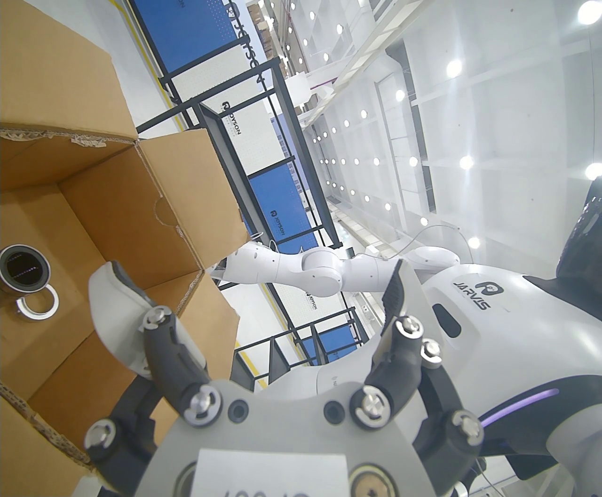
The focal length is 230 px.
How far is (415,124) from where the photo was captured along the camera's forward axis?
14.982 ft

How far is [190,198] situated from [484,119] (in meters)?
5.244

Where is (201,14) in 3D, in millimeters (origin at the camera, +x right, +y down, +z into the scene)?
(-945, -2599, 2270)

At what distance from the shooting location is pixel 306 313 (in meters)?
3.793

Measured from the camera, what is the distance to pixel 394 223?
6017 millimetres

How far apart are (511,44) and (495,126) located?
1.171 m

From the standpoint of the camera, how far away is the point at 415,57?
3978mm

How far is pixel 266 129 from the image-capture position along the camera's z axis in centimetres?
280.8

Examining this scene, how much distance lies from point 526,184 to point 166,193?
5.244 meters

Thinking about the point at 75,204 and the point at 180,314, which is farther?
the point at 75,204

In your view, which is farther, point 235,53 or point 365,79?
point 365,79

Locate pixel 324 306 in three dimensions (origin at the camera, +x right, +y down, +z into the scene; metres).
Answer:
(0.609, 0.897, 3.777)

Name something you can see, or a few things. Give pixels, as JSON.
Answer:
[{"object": "container", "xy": [23, 272]}]

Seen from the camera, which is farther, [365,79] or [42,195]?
[365,79]

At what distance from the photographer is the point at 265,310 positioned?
128.59 inches

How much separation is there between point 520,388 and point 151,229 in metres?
0.556

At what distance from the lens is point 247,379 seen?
185.5 cm

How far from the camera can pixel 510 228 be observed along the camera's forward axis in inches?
153.07
